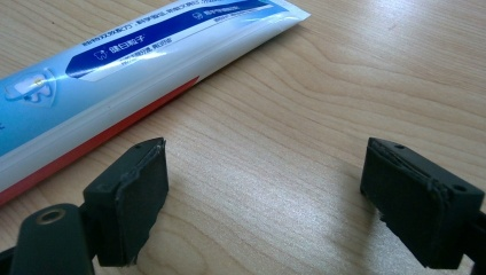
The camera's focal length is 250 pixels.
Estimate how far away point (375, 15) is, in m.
0.16
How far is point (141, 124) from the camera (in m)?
0.12
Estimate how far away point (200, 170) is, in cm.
10.9
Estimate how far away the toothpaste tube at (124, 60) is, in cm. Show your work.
Real size ≈ 3.7 cm
Edge pixels: (107, 32), (154, 109)
Size in the image = √((154 - 107)² + (109 - 32)²) = 90 px
Distance = focal length × real size / size in the image = 250 × 3.7 / 90 = 10.3 cm
